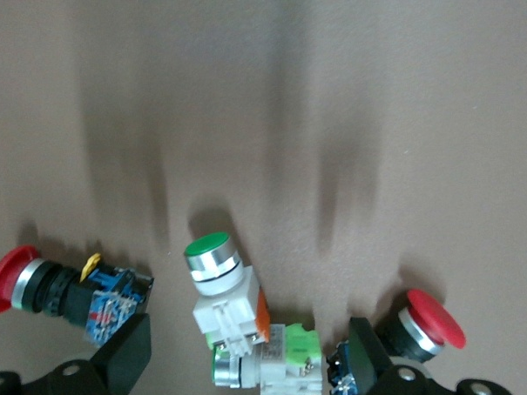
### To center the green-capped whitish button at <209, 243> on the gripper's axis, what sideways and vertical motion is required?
left 22 millimeters, up 45 millimeters

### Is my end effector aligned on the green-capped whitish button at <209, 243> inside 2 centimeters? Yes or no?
no

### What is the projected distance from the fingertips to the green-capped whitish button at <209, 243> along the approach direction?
roughly 16 millimeters

